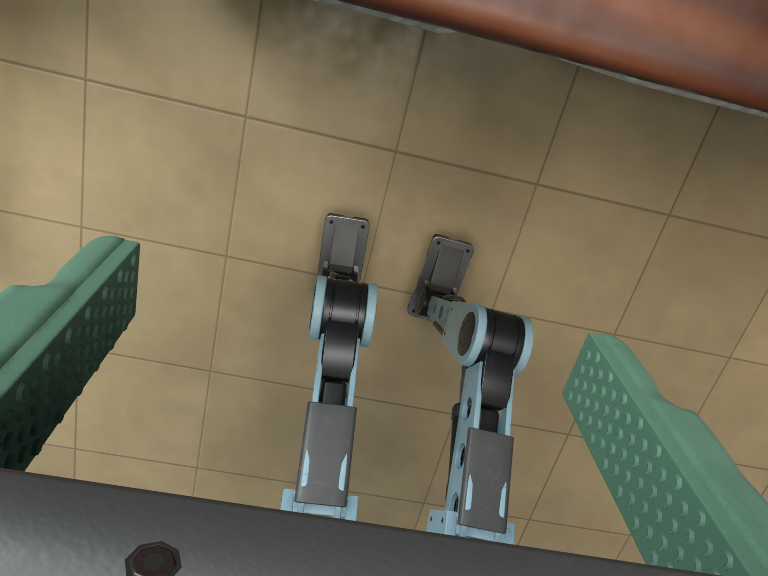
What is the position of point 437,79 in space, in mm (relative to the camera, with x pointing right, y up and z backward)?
(102, 398, -1163)

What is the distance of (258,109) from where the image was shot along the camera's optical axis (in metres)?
1.176

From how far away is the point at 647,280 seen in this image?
1.364 meters

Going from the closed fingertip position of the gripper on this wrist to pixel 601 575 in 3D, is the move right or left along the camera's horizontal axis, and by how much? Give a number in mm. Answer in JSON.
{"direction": "right", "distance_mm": 28}

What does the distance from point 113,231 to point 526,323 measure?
2.892 feet

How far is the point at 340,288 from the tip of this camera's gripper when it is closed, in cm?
69.7

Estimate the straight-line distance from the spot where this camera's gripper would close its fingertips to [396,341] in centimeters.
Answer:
126.5

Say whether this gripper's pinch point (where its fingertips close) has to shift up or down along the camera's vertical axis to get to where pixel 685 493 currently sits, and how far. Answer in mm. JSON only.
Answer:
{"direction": "down", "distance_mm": 28}

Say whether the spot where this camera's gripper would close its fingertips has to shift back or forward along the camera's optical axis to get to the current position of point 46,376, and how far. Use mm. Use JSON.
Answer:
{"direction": "back", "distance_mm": 51}

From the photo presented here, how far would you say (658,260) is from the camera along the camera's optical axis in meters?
1.343

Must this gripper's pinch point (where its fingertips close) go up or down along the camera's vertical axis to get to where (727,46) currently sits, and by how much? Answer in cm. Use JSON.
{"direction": "up", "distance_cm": 14.7}

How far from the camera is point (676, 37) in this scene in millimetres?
345

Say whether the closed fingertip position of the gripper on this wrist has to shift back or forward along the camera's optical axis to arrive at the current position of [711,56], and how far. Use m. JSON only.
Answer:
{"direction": "forward", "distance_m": 0.197}

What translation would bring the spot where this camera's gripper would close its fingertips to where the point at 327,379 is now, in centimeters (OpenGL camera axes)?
(-7.4, -11.8, -68.9)

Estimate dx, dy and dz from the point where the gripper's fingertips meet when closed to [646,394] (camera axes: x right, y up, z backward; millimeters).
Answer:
(61, -14, 21)

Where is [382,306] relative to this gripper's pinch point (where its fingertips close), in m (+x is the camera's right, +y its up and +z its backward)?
(0.001, -0.033, -1.219)

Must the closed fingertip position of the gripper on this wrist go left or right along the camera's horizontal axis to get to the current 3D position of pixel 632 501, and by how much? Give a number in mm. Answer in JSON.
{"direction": "right", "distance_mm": 54}

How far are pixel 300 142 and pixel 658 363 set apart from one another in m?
0.982

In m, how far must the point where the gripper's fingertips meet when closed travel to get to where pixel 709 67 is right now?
0.309

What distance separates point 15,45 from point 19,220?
0.345 m
